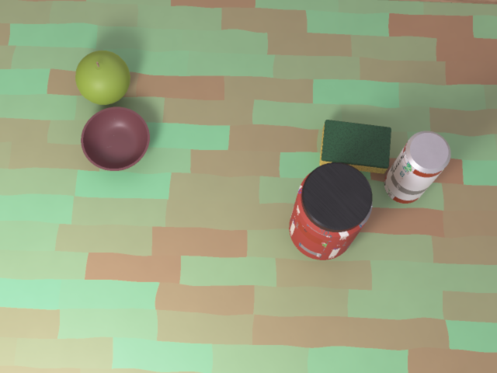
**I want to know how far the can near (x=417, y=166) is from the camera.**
Approx. 0.837 m

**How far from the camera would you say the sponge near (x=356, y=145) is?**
Approx. 0.955 m

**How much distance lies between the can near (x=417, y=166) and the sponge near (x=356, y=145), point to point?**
Approx. 0.133 m

